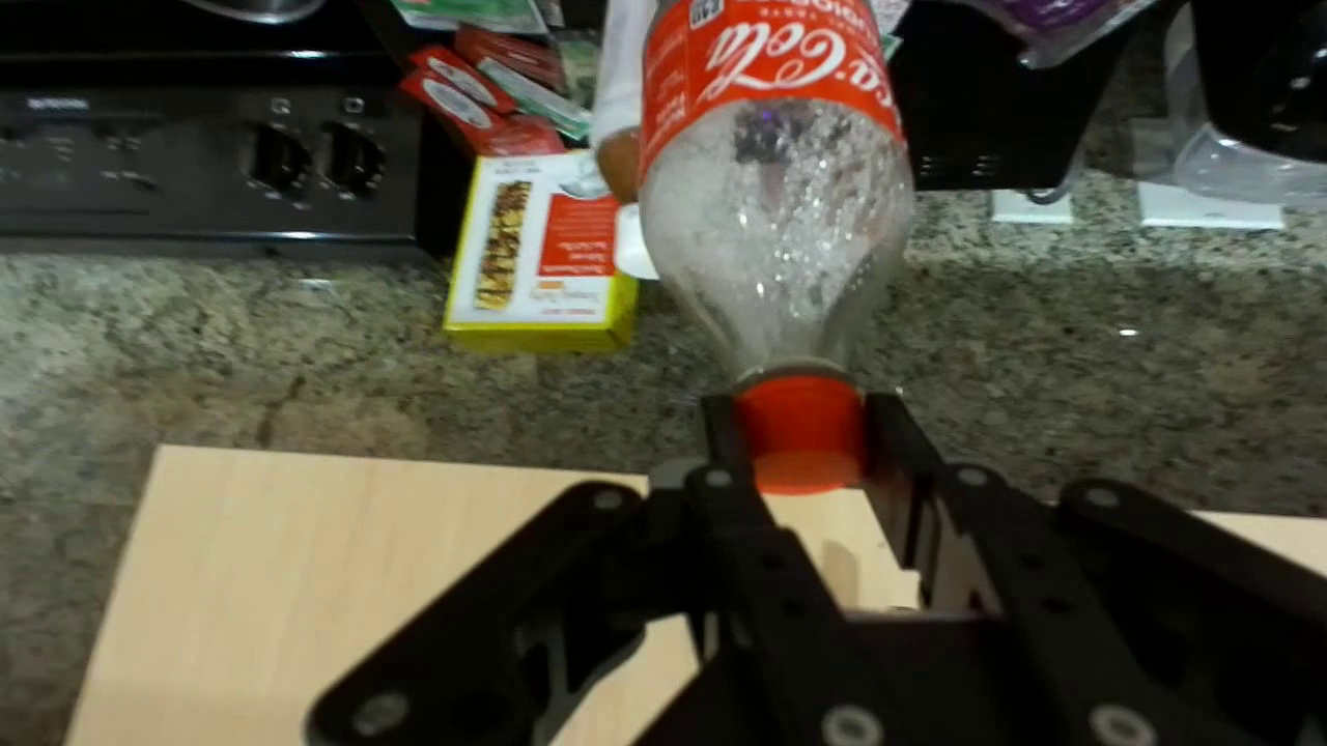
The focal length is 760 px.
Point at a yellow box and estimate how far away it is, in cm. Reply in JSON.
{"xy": [541, 298], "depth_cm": 56.3}
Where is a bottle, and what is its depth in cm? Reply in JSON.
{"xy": [775, 177], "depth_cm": 17.4}
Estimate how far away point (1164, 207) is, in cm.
68.0
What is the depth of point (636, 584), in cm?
11.8
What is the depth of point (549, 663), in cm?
9.9
